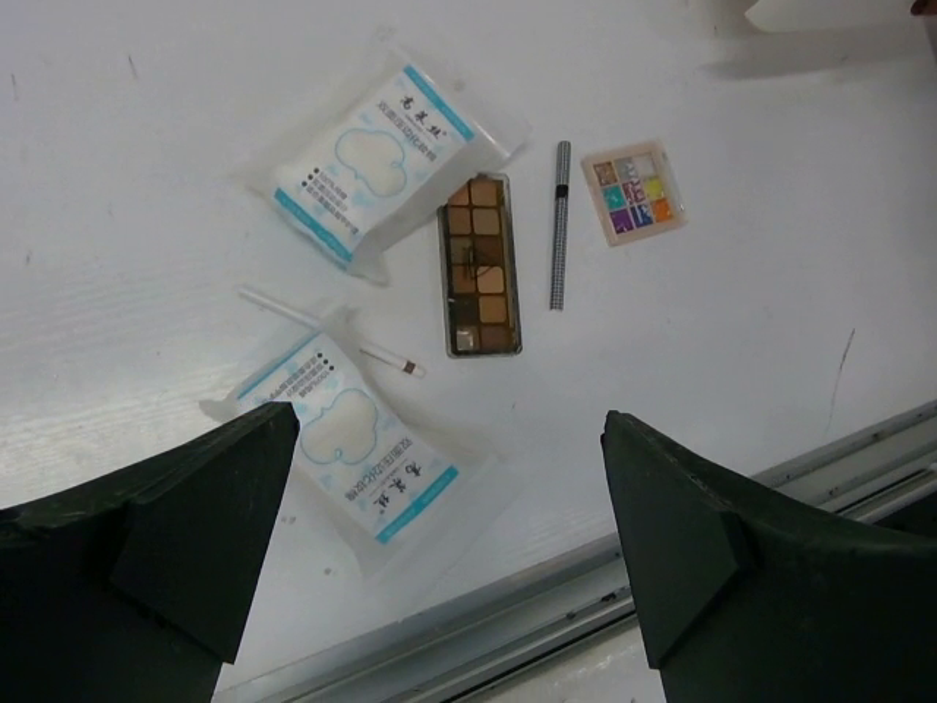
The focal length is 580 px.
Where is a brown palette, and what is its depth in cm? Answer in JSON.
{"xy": [476, 233], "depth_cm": 40.2}
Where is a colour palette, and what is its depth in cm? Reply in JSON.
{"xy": [630, 179], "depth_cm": 44.8}
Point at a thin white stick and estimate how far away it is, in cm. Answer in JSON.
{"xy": [245, 292], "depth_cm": 35.5}
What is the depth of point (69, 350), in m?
0.324
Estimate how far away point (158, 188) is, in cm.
34.8
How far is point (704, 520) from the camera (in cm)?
8.8
